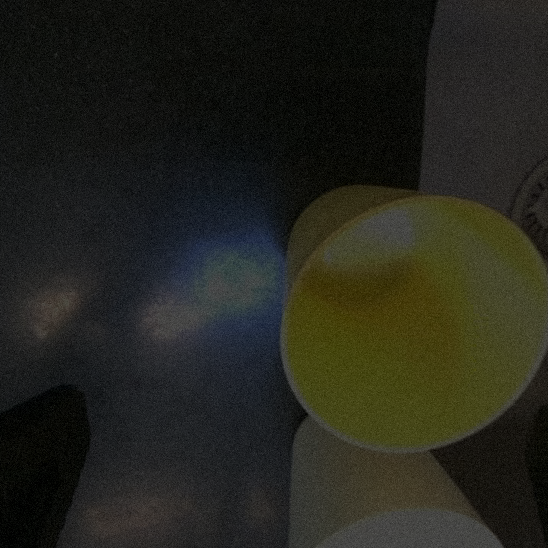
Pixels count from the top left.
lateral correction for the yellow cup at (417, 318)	right
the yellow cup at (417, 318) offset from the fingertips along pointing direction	98 mm
